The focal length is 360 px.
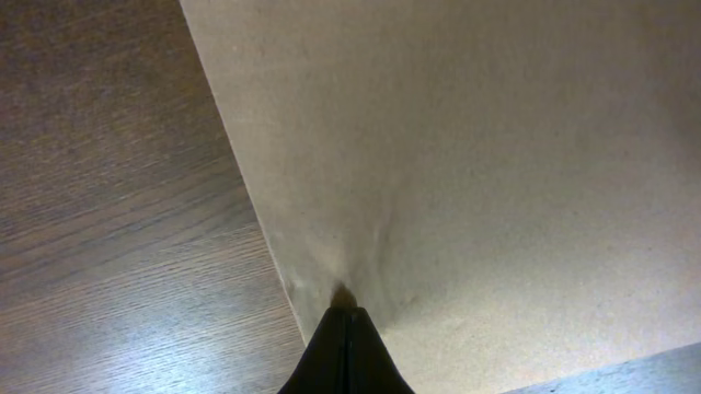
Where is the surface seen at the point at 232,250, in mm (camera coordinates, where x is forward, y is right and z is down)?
(199, -67, 29)

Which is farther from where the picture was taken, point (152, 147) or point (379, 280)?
point (379, 280)

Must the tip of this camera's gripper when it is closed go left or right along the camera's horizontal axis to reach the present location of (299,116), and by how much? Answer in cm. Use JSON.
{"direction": "left", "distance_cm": 2.6}

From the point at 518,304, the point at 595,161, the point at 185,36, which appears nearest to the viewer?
the point at 185,36

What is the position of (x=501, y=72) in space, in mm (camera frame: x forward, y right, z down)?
(176, 74, -63)

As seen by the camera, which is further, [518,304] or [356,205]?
[518,304]

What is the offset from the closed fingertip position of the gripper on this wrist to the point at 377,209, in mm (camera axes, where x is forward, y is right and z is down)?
(98, 14, -28)

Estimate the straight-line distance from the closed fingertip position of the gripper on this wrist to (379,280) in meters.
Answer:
0.112

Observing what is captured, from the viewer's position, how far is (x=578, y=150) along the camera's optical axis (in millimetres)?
189

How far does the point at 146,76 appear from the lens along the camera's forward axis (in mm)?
172

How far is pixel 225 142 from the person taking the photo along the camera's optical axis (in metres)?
0.183

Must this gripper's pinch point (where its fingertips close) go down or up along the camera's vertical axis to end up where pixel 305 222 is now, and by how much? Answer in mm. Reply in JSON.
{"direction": "up", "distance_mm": 21}

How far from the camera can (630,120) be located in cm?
18.6

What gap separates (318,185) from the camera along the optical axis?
188 mm

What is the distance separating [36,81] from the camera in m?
0.170

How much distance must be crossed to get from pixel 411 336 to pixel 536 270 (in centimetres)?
8.4

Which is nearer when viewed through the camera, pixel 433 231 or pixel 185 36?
pixel 185 36

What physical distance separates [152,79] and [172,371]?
0.174 m

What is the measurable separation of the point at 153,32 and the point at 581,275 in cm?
26.6

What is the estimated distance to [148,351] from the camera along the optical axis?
0.707 feet

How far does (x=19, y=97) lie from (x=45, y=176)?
40mm

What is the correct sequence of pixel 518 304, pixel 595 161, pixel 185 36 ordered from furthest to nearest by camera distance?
pixel 518 304 → pixel 595 161 → pixel 185 36

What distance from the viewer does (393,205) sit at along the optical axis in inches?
7.59

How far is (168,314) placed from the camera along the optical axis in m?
0.209

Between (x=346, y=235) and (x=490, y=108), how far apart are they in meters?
0.100

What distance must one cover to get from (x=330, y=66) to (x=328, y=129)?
0.030 meters

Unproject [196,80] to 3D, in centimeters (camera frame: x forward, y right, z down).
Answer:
(17.4, -7.7, -5.8)
